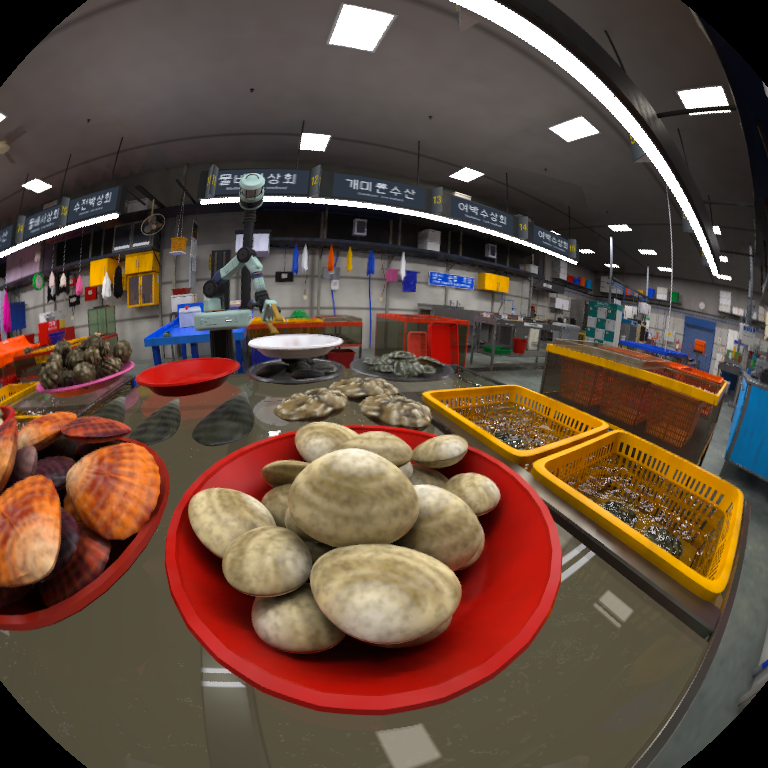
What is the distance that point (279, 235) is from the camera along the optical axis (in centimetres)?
462.4

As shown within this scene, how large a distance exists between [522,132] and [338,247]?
382.4 centimetres

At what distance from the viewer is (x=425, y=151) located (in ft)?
12.79

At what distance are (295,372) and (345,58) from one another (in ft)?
11.47

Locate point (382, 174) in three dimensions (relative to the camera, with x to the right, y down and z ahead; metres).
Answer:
(-0.031, -4.263, 4.897)

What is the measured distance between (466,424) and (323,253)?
17.324ft

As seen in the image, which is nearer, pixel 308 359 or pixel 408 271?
pixel 308 359

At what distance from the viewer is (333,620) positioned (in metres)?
0.13

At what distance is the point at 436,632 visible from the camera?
0.504 feet

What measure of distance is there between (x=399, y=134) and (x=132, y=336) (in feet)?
19.28

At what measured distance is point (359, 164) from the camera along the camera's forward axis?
14.920 feet

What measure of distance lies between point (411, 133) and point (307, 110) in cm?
162.4

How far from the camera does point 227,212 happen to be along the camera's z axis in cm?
414.3

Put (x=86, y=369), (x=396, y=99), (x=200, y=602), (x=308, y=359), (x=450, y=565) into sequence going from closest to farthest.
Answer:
1. (x=200, y=602)
2. (x=450, y=565)
3. (x=86, y=369)
4. (x=308, y=359)
5. (x=396, y=99)

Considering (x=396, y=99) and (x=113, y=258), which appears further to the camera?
(x=113, y=258)

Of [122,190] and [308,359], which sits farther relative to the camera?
[122,190]

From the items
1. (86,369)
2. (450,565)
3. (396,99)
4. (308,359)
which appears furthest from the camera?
(396,99)

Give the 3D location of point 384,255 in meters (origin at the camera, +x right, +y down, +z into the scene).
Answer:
(0.010, -2.555, 5.436)

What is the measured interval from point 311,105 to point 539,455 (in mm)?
4534

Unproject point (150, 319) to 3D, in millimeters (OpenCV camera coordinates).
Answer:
(-4344, -1200, 4136)

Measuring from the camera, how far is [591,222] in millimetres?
5488

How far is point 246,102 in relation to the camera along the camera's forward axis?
2216 millimetres

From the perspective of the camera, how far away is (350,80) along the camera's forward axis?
207.1 cm
